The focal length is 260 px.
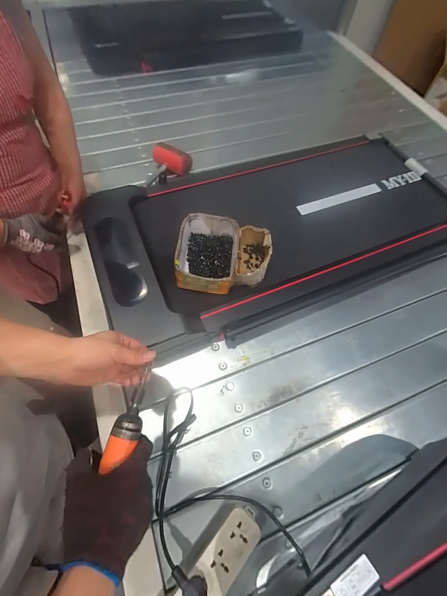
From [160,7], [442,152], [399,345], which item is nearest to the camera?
[399,345]

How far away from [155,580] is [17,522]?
1.081ft

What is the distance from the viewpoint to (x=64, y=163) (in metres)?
0.77

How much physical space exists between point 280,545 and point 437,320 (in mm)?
683

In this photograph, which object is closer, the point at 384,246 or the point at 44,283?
the point at 384,246

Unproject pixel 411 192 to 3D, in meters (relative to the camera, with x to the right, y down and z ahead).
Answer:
(0.636, -0.355, 0.894)

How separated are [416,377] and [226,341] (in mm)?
478

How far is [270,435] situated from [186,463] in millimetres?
186

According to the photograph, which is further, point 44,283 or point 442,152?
point 442,152

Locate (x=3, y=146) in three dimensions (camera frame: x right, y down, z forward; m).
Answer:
(-0.484, -0.333, 0.582)

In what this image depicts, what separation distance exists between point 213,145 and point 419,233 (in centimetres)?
87.4

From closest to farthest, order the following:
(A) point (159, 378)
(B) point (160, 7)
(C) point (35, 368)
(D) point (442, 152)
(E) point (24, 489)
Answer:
(E) point (24, 489), (C) point (35, 368), (A) point (159, 378), (D) point (442, 152), (B) point (160, 7)

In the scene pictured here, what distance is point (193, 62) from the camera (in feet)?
4.68

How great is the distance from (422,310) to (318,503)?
58.0 centimetres

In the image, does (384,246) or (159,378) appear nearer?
(159,378)

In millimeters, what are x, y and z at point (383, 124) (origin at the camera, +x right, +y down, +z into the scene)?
(745, -806, 1231)

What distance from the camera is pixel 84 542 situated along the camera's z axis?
28.0cm

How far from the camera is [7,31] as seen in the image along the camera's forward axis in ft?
1.72

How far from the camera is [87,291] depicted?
0.70m

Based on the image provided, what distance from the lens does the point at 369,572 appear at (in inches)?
13.47

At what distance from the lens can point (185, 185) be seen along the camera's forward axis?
0.82 m

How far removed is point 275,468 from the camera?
0.55 metres

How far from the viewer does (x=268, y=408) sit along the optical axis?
23.64 inches
